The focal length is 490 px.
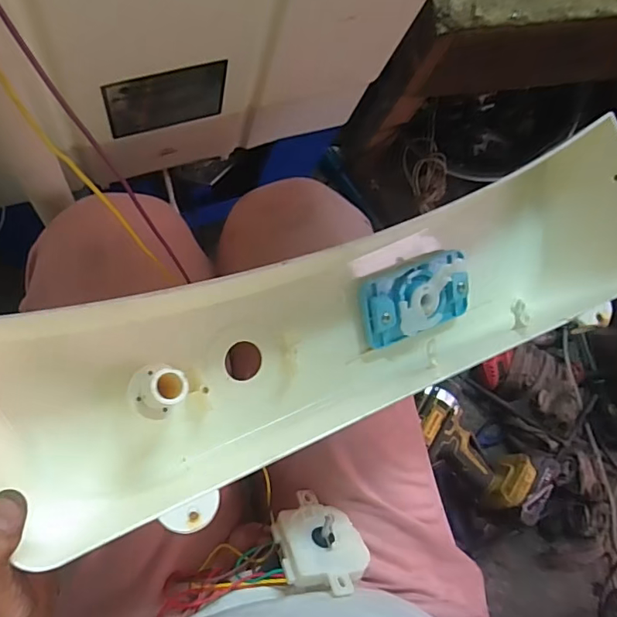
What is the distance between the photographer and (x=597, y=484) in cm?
75.5

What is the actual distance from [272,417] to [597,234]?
0.284 metres

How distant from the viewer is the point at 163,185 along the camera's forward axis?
2.103 feet

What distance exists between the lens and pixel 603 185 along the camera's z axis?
1.320ft

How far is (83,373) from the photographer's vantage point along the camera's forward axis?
0.272 meters

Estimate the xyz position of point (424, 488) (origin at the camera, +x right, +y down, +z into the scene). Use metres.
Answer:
(0.094, 0.150, 0.401)

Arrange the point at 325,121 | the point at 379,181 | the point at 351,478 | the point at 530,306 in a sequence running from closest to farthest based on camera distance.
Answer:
the point at 351,478 < the point at 530,306 < the point at 325,121 < the point at 379,181

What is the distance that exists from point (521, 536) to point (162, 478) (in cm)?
69.7

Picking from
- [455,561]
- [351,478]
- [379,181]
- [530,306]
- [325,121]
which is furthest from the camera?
[379,181]

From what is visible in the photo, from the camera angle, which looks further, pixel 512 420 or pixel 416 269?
pixel 512 420

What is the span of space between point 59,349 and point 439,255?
10.76 inches

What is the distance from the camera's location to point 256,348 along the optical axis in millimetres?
325

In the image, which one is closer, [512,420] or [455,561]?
[455,561]

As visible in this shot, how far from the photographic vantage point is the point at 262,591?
33.2 centimetres

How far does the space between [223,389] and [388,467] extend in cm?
14.9

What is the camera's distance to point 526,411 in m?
0.773

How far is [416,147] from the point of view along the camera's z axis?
0.761 m

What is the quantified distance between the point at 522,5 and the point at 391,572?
0.545 meters

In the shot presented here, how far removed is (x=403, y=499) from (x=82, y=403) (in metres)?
0.254

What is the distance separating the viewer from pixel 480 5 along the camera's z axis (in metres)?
0.529

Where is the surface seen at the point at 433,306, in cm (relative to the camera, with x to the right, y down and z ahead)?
(8.9, 0.2, 37.3)

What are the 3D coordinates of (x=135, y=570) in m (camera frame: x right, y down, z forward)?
(-0.124, 0.189, 0.319)

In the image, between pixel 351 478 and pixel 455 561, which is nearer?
pixel 351 478
